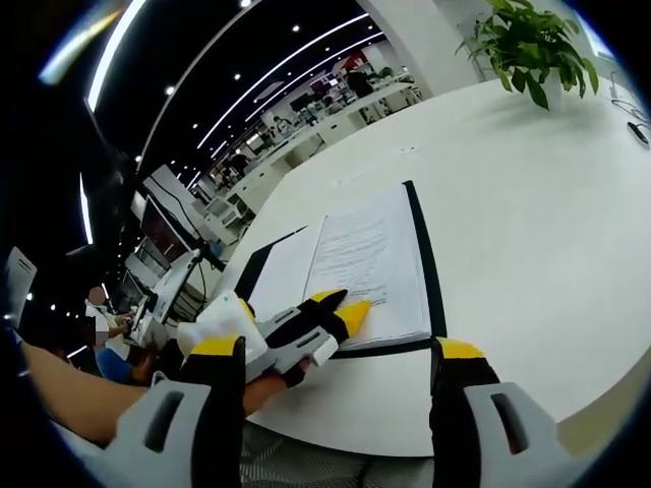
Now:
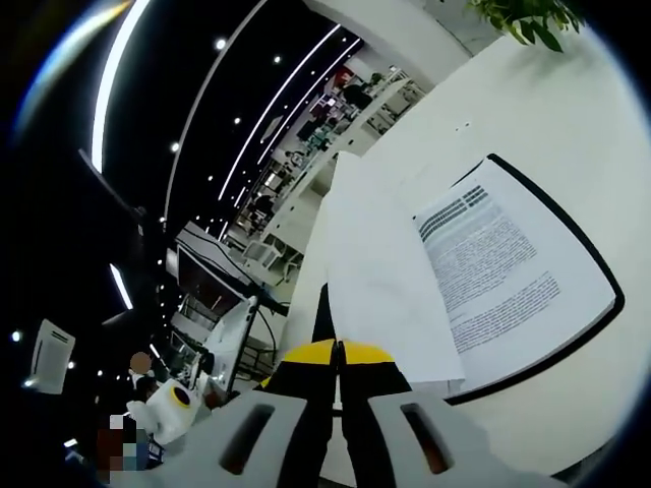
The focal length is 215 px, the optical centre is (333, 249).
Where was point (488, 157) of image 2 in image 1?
[404, 182]
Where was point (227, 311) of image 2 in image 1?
[175, 258]
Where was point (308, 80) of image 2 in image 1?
[320, 55]
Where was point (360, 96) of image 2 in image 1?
[363, 84]
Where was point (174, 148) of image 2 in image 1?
[168, 91]
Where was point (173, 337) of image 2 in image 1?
[126, 277]
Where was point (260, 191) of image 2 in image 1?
[240, 148]
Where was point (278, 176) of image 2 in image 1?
[261, 138]
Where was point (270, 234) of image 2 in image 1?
[235, 194]
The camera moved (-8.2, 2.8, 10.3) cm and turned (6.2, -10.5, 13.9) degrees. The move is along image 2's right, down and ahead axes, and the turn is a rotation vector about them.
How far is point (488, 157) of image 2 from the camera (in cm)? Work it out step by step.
Match in image 1: (404, 182)
Lens distortion: too large to triangulate
Depth by eye ≈ 27.2 cm
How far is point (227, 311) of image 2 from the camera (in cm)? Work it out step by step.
Match in image 1: (175, 258)
Lens distortion: too large to triangulate
Depth by eye ≈ 62.3 cm
